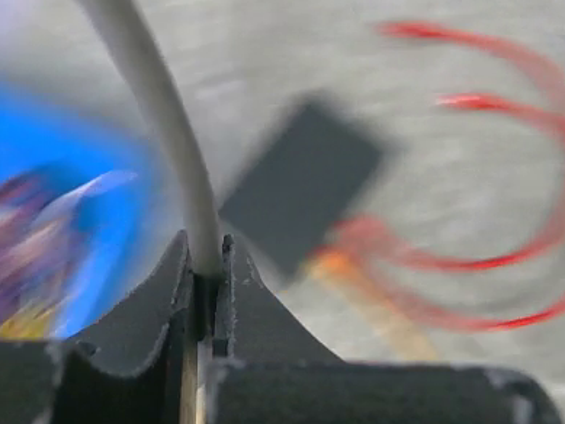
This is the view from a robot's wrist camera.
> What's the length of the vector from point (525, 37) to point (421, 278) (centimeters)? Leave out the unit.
23.8
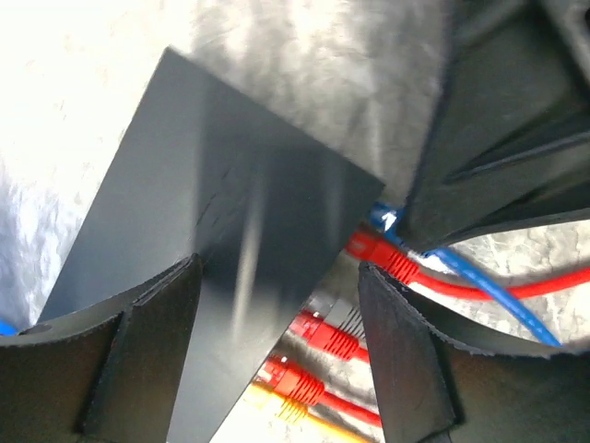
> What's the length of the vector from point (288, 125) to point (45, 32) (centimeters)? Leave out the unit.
12.8
